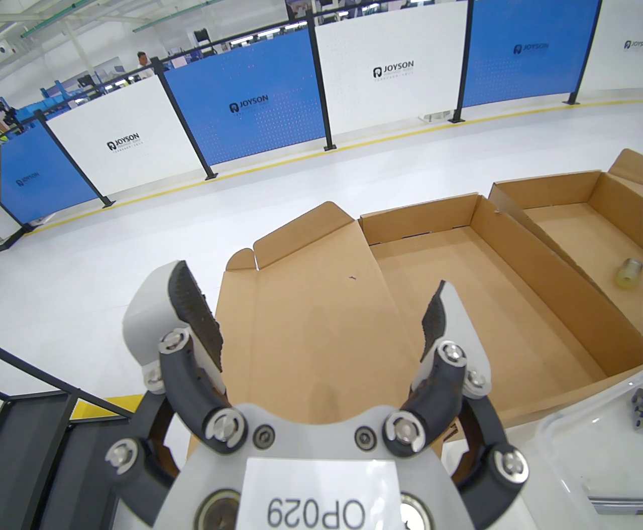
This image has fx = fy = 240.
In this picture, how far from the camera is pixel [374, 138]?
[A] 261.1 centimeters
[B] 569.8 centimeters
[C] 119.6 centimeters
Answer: A
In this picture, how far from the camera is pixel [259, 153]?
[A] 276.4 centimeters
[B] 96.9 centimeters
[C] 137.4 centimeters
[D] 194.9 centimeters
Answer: A
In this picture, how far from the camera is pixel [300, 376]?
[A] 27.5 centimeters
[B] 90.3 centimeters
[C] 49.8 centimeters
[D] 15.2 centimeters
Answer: A
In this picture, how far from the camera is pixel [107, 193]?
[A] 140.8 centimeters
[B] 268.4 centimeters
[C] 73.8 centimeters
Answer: B
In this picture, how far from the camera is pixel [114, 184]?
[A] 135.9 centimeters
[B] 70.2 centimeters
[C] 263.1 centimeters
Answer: C
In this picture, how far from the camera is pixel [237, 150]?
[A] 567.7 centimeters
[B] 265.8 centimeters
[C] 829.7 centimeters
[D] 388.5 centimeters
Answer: B
